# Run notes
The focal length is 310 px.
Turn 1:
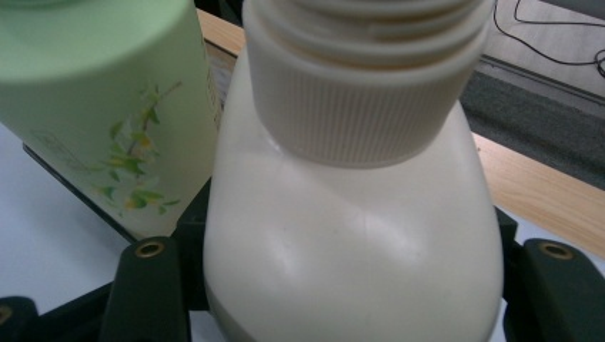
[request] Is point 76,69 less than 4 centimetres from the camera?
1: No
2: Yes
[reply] 1
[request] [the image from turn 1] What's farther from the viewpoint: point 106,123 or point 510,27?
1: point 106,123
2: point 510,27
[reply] 2
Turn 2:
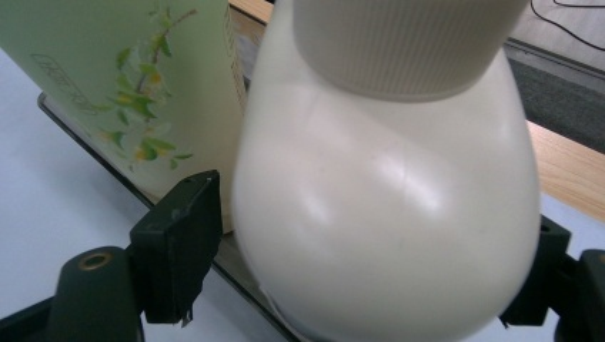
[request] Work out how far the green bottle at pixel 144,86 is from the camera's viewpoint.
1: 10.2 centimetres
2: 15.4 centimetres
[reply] 1
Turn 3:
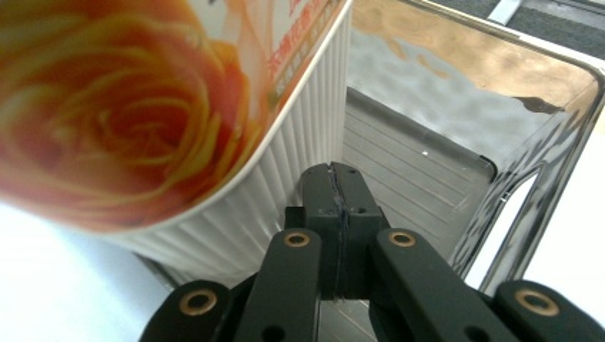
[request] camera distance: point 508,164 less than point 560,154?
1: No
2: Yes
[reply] 1
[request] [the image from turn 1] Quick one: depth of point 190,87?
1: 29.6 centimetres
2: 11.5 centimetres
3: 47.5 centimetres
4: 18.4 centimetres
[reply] 2
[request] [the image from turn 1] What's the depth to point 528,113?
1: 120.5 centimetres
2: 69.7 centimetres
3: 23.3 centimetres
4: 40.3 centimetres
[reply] 1
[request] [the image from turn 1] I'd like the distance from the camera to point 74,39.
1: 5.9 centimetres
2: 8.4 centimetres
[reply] 2
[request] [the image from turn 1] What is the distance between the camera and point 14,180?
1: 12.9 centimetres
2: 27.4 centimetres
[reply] 2
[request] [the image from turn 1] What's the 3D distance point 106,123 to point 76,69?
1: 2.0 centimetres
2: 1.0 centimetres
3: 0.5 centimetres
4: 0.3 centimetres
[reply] 1
